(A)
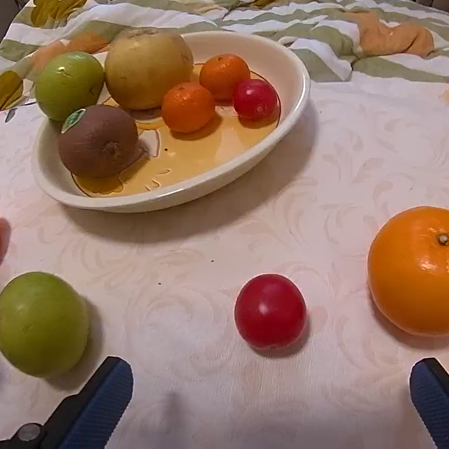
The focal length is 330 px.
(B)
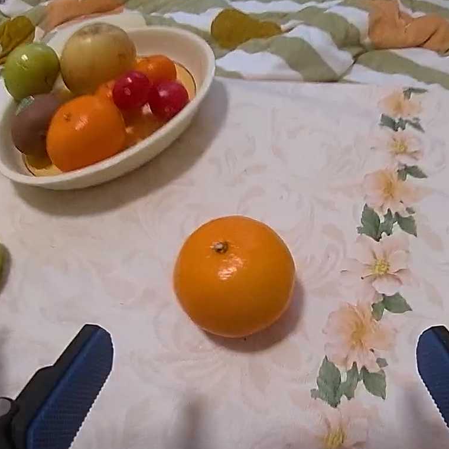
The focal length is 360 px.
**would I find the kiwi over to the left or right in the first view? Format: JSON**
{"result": "left"}

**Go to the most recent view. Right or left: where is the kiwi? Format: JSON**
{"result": "left"}

